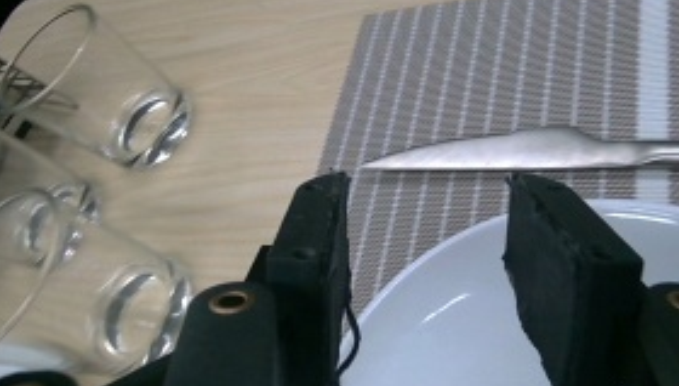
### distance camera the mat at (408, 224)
Approx. 9.3 inches

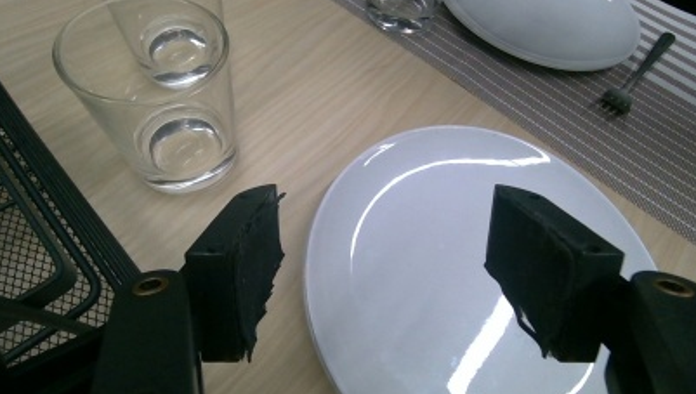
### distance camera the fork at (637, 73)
Approx. 13.5 inches

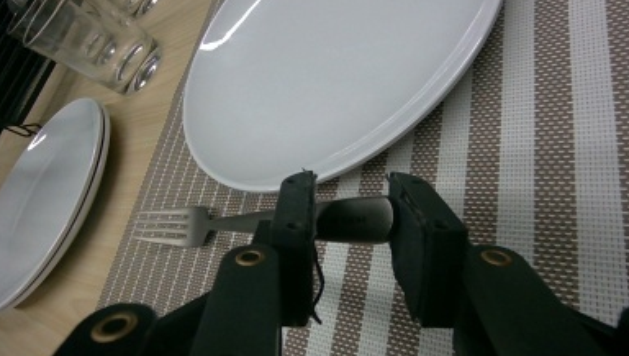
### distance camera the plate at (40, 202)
Approx. 14.2 inches

